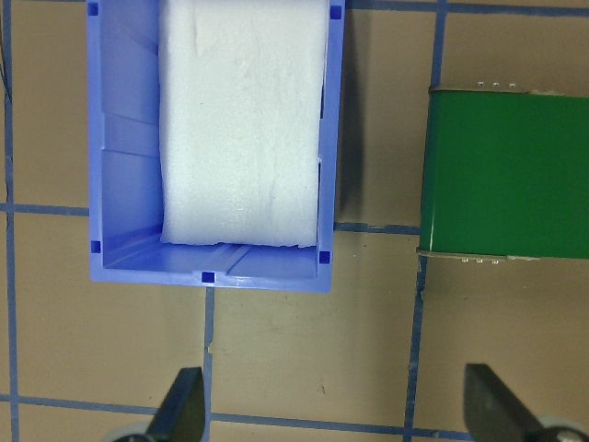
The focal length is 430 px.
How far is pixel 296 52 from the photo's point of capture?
43.0 cm

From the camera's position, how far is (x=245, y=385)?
50.3 cm

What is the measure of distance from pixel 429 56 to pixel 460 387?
14.64 inches

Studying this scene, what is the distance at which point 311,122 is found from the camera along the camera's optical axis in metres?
0.436

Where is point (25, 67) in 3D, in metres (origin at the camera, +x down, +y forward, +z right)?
(-0.171, 0.474, -0.306)

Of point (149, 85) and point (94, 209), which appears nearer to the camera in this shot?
point (94, 209)

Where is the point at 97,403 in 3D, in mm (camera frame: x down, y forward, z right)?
(223, 516, -245)

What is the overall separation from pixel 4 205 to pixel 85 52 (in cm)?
20.1

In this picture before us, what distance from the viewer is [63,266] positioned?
1.633 feet

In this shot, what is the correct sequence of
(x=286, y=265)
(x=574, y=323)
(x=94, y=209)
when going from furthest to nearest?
1. (x=574, y=323)
2. (x=286, y=265)
3. (x=94, y=209)

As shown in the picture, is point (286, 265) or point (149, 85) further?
point (149, 85)

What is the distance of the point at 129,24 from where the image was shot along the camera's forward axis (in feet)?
1.262

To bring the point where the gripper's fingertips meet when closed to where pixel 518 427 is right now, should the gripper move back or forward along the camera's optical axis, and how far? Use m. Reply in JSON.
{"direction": "back", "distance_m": 0.051}

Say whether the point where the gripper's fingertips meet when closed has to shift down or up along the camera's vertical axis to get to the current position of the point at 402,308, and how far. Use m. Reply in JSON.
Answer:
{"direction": "down", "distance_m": 0.041}

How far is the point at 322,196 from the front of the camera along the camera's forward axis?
34.8cm

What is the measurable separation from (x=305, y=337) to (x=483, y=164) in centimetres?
26.8

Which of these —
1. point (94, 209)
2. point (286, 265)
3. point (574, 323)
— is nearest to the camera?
point (94, 209)

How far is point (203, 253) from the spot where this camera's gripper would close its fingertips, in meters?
0.279

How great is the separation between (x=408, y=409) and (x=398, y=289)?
0.144m

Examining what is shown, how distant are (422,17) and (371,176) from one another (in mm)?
175

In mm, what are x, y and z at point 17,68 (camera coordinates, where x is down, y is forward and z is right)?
(-170, 475, -315)

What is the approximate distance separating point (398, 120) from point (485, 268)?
19.1 cm

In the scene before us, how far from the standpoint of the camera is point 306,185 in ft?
1.453

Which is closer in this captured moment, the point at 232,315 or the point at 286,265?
the point at 286,265

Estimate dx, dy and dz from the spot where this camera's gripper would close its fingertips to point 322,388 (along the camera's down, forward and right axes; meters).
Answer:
(0.138, 0.339, 0.016)

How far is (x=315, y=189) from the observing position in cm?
44.3

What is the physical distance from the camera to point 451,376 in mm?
490
